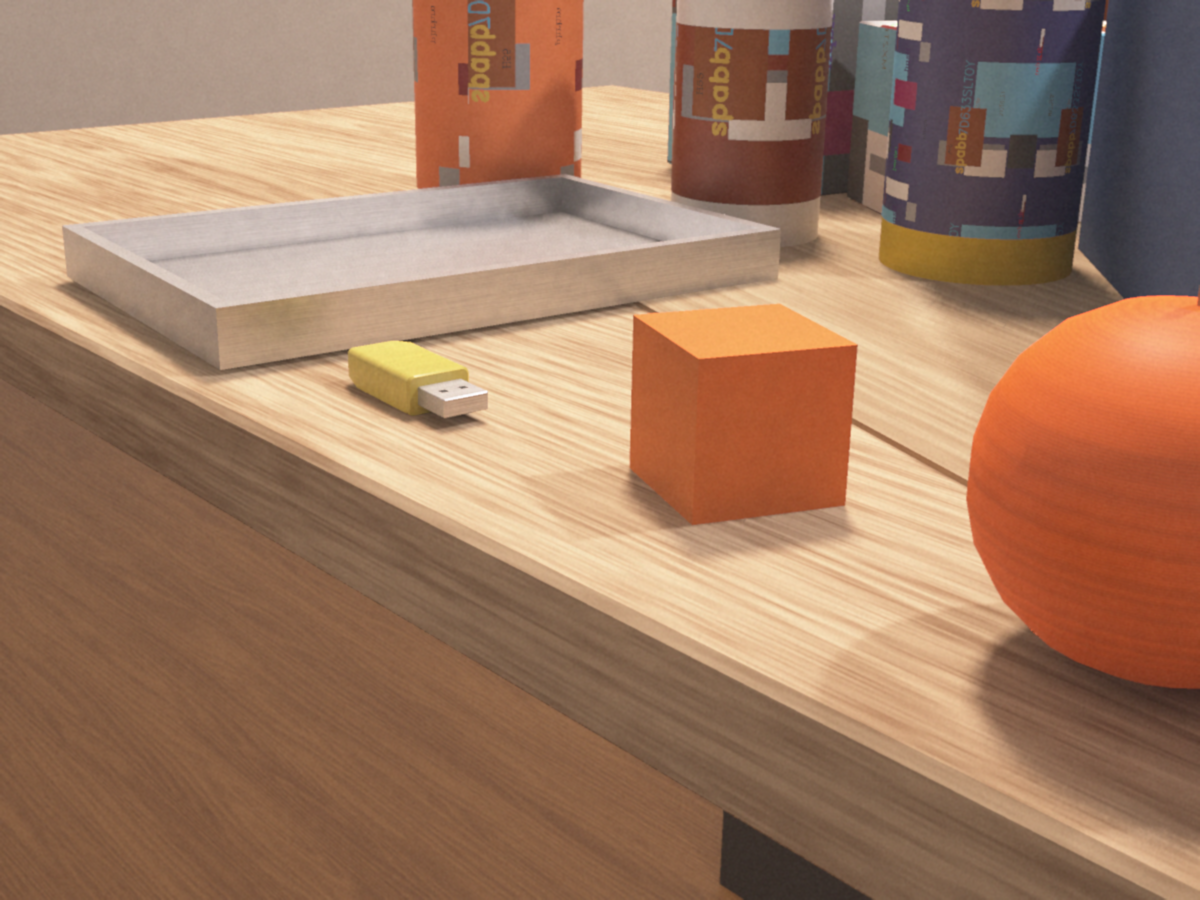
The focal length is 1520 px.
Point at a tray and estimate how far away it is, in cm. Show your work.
Pixel: (405, 248)
Endpoints: (108, 300), (780, 232)
Span in the image = √((780 − 108)² + (300 − 232)²) = 675 px
Actual span ≈ 20.6 cm
Depth = focal length × actual span ÷ span in the image = 1520 × 20.6 ÷ 675 = 46.4 cm
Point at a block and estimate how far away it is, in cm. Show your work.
Pixel: (741, 411)
Endpoints: (631, 411), (851, 417)
Span in the image = √((851 − 631)² + (417 − 411)²) = 220 px
Actual span ≈ 4.6 cm
Depth = focal length × actual span ÷ span in the image = 1520 × 4.6 ÷ 220 = 31.8 cm
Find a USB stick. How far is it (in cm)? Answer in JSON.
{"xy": [414, 379], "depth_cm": 35.3}
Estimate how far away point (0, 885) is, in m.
1.351
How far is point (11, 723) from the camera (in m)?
1.616
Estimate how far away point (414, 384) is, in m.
0.353
